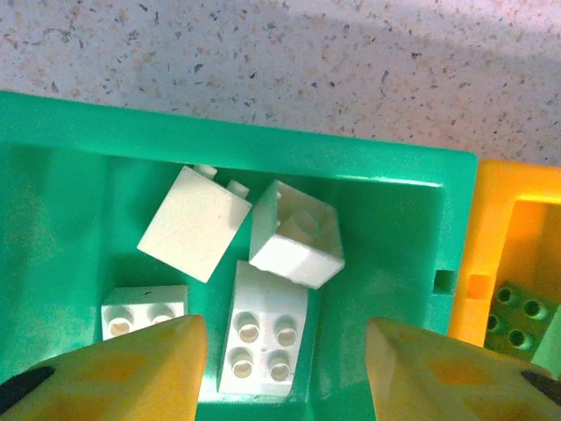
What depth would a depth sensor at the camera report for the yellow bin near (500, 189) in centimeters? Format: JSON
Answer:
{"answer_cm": 9.5}
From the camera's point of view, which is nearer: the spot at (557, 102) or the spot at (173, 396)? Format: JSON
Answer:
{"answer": "spot at (173, 396)"}
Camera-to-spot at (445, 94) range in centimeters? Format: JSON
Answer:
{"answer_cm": 16.8}
